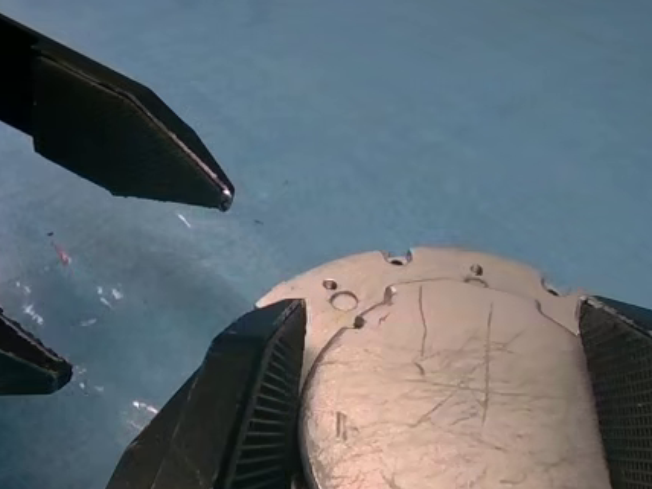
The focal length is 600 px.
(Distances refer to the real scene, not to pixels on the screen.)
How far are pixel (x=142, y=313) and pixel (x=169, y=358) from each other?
Around 2 centimeters, point to point.

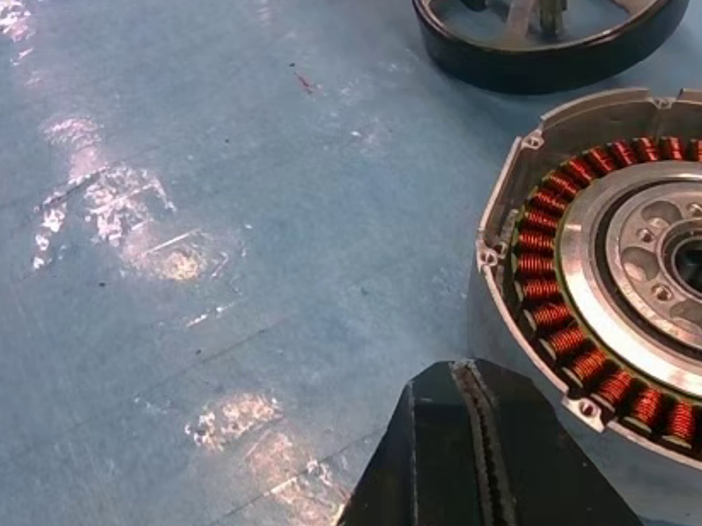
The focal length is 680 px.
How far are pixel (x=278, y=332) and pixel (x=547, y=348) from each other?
Around 7 centimeters, point to point.

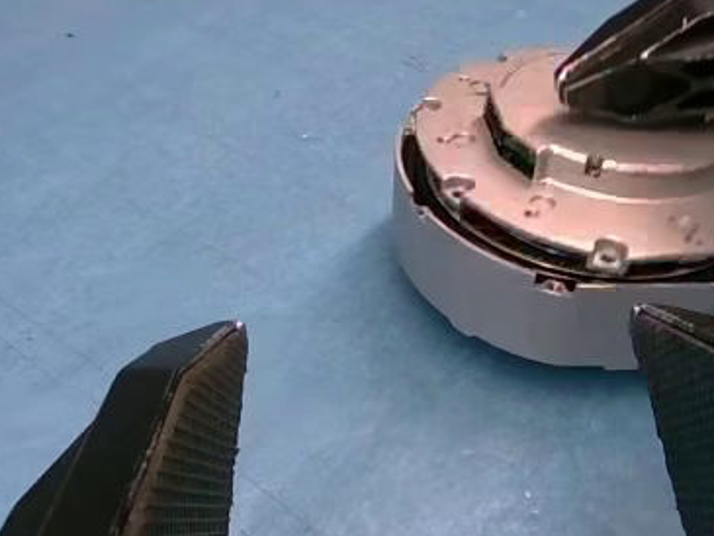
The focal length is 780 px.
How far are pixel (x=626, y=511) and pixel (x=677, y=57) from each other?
Around 9 centimeters, point to point.

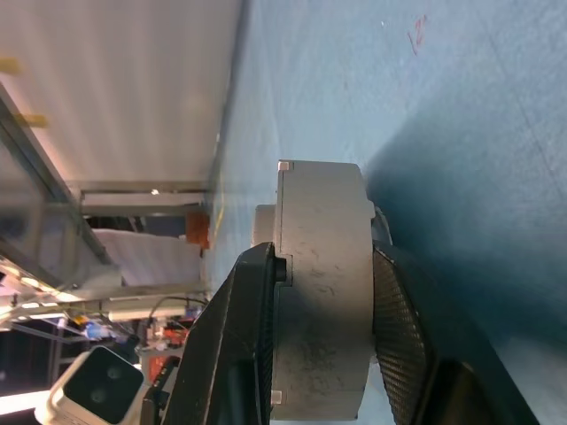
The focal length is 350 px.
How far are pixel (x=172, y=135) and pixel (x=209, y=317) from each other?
Around 85 centimeters, point to point.

